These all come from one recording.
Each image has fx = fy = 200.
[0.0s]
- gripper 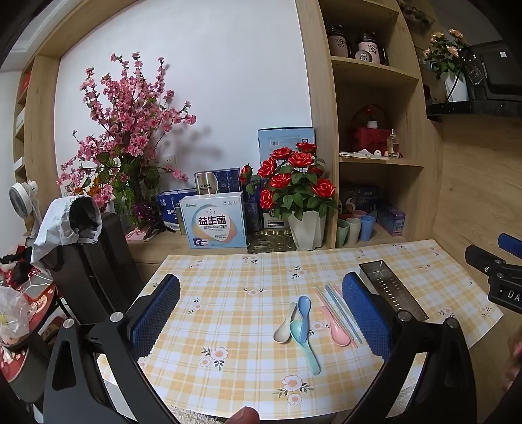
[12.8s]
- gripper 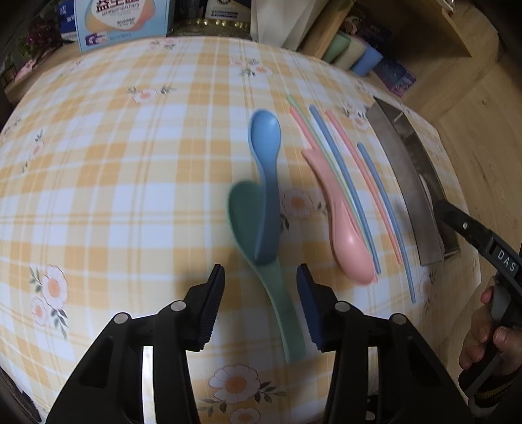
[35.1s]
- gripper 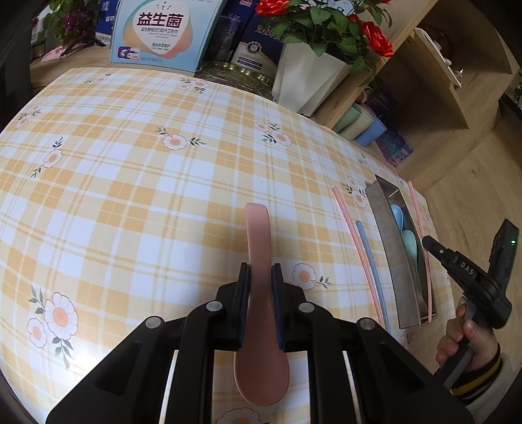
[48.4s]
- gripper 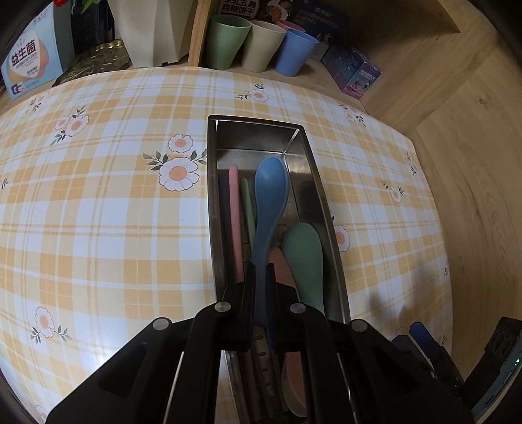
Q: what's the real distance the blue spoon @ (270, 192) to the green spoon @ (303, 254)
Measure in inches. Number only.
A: 2.4
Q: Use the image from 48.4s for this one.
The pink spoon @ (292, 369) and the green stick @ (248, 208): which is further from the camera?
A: green stick
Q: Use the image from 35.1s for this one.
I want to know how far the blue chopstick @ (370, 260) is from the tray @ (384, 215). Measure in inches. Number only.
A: 3.9
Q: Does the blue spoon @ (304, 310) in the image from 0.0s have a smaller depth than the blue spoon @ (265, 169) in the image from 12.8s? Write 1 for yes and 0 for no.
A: 0
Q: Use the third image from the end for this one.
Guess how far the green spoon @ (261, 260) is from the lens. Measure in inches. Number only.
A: 5.6
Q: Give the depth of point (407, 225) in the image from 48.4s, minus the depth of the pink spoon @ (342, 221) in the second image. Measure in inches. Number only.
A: 3.5
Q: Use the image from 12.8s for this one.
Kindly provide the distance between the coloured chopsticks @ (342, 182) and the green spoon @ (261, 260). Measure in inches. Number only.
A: 5.1
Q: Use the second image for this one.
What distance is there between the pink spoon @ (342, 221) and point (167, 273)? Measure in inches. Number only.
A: 6.0
